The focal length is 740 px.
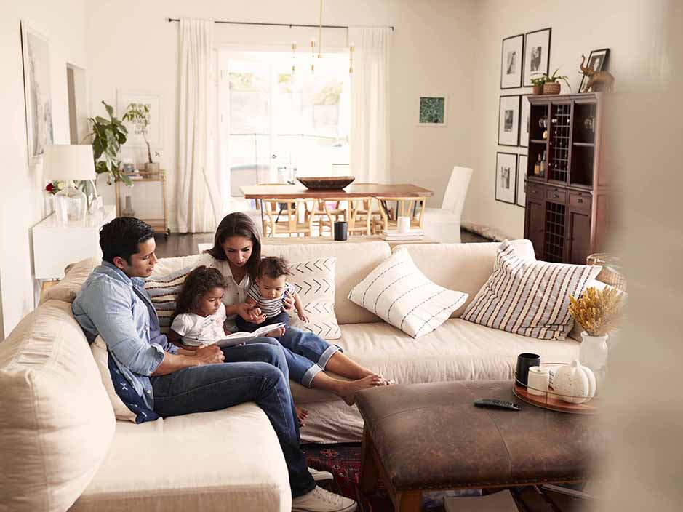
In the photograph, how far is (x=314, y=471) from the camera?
2938 mm

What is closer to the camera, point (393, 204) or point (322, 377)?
point (322, 377)

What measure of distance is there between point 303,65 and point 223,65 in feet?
3.72

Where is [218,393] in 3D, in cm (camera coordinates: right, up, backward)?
(-44, -49, -262)

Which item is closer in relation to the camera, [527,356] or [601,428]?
[601,428]

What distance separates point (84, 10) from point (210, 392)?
722cm

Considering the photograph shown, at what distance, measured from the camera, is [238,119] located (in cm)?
961

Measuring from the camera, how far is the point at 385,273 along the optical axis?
3.72m

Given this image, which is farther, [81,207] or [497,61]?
[497,61]

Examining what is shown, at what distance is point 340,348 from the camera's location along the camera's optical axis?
328cm

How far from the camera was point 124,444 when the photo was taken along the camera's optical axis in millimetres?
2219

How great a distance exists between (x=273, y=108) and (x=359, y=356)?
694cm

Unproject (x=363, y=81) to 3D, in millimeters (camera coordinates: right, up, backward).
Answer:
(278, 2217, -9414)

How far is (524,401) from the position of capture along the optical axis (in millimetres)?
2625

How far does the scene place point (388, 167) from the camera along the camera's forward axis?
9.62 meters

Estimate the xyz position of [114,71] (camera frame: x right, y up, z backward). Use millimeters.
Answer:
(-2696, 2191, -8790)

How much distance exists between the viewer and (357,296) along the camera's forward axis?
3736mm

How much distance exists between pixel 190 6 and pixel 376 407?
740 cm

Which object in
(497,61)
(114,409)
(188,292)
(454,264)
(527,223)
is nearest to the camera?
(114,409)

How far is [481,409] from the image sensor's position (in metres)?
2.54

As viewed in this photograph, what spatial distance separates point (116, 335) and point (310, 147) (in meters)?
7.65

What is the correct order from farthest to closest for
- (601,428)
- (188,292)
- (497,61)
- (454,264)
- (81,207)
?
(497,61) → (81,207) → (454,264) → (188,292) → (601,428)

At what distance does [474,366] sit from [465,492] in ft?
1.88
